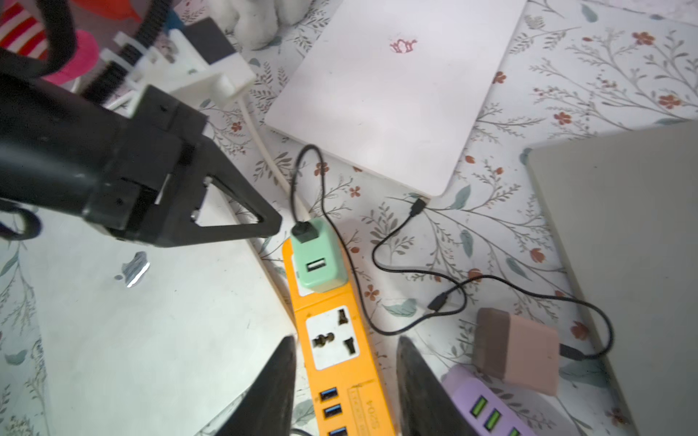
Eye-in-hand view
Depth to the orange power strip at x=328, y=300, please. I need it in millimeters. Looks like 189 millimeters.
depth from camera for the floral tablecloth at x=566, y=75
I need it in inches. Roughly 10.0 inches from the viewpoint.
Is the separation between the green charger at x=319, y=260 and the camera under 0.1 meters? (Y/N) N
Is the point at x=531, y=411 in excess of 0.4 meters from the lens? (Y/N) N
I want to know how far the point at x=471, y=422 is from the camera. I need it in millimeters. Depth: 153 millimeters.
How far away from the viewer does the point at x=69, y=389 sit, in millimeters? The point at x=69, y=389 sits about 218 millimeters away.
